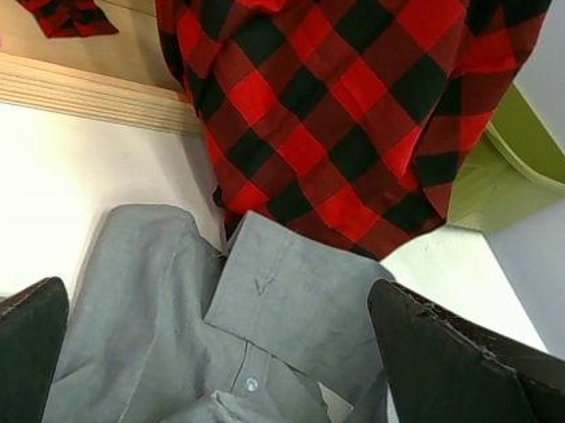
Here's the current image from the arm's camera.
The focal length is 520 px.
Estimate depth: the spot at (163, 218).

19.7 inches.

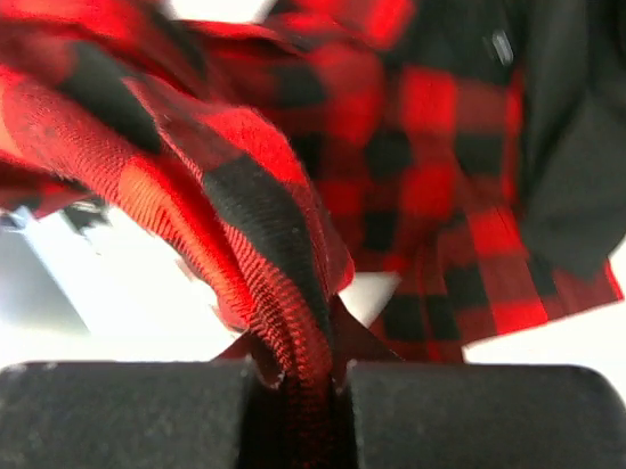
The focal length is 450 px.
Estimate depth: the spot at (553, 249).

11.7 inches.

